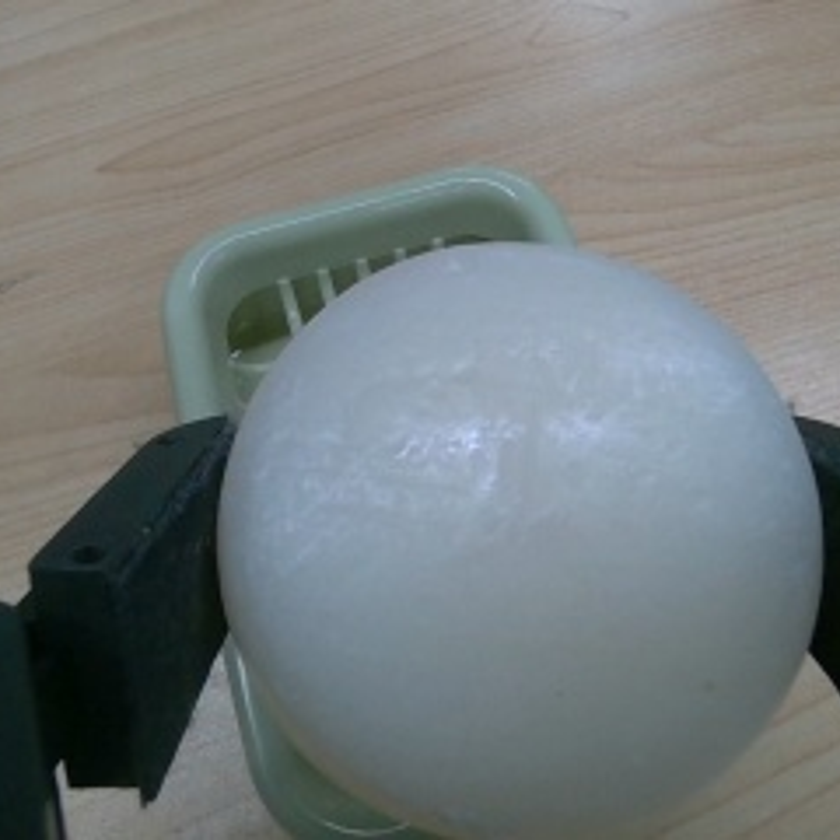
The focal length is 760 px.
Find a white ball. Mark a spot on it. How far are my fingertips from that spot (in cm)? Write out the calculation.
Where the fingertips would meet: pixel (488, 470), depth: about 11.4 cm
White ball: pixel (519, 530), depth: about 6.7 cm
Ahead = object depth - fingertip depth = 6.7 - 11.4 = -4.7 cm
Right of the fingertips: about -0.1 cm
Down from the fingertips: about 0.2 cm
Straight-line distance = sqrt(ahead^2 + right^2 + down^2) = sqrt((-4.7)^2 + (-0.1)^2 + 0.2^2) = 4.7 cm
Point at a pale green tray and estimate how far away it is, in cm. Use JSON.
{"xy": [271, 271], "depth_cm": 15.9}
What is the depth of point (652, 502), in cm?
6.9
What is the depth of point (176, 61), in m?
0.214
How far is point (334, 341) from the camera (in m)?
0.079
